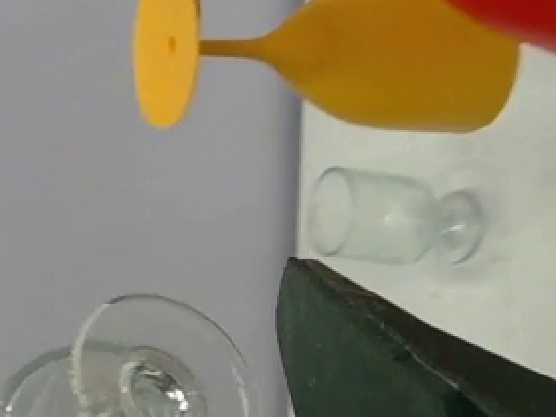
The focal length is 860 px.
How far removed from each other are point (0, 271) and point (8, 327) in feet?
0.179

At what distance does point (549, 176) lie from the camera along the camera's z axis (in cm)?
65.3

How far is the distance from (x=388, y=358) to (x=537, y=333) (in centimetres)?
56.8

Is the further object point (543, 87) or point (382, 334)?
point (543, 87)

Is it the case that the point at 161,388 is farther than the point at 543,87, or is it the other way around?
the point at 543,87

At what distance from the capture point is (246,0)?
96.9cm

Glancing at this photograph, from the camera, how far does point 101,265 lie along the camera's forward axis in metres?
0.863

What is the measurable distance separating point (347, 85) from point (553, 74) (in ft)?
0.928

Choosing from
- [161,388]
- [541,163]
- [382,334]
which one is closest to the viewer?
[382,334]

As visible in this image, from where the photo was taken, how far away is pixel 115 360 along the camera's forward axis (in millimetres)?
237

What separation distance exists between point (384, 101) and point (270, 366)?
1.827 ft

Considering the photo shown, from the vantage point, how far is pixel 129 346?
240 millimetres

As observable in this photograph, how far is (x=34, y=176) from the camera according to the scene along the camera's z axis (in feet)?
2.747

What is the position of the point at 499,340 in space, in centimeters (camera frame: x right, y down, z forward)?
(15.2, 9.4, 67.6)

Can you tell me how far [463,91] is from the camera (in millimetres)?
441

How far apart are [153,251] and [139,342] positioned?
0.655 meters

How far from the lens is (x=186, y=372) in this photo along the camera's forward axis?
0.244 meters

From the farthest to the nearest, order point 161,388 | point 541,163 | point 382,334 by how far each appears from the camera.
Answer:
1. point 541,163
2. point 161,388
3. point 382,334

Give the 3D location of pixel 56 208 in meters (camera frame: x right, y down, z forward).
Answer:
(-0.222, 0.001, 0.845)

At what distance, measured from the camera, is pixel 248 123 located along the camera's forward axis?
0.955 m

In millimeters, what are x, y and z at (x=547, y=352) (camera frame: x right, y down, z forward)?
(172, 95, 636)

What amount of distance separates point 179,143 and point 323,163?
15.0cm
